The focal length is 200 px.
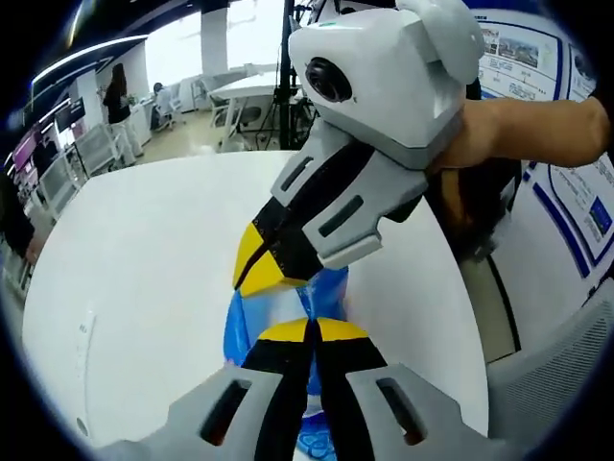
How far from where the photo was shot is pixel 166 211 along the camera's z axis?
302 mm

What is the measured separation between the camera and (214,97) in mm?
1474

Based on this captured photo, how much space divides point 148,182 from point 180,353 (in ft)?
1.37

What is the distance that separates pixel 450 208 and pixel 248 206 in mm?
506

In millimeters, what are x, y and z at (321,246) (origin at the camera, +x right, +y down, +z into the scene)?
(4, 8, 97)

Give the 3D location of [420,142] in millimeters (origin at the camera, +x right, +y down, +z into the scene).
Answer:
(39, -31, 62)

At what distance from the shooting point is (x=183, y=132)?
270.8 centimetres

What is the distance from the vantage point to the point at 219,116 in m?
1.67

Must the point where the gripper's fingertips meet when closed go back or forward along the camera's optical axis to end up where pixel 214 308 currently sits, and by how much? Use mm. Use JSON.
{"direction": "forward", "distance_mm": 76}

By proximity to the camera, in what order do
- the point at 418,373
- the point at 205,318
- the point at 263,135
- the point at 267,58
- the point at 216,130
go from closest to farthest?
1. the point at 418,373
2. the point at 205,318
3. the point at 263,135
4. the point at 216,130
5. the point at 267,58

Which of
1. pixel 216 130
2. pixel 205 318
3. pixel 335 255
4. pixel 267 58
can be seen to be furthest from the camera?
pixel 267 58

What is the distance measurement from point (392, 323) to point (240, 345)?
16.6cm

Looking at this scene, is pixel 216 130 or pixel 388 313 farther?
pixel 216 130

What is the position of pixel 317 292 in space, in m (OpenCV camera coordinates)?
(0.002, 0.041, 0.125)

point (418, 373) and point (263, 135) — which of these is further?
point (263, 135)

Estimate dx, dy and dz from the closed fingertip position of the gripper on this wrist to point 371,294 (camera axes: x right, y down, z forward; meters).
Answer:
(0.070, 0.027, 0.100)

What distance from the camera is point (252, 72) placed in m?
2.79

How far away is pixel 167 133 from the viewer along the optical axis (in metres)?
2.79

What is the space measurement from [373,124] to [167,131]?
14.535 ft

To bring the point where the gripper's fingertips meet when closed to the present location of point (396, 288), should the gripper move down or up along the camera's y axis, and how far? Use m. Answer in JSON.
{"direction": "down", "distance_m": 0.024}

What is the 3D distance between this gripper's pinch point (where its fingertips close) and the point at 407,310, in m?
0.15

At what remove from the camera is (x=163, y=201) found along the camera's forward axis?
32.1 cm

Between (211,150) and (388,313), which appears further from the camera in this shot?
(211,150)

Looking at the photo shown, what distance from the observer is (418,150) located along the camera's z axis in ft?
0.22

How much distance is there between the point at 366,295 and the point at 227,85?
2.24 metres

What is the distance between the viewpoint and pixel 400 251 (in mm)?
269

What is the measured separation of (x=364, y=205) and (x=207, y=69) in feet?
16.54
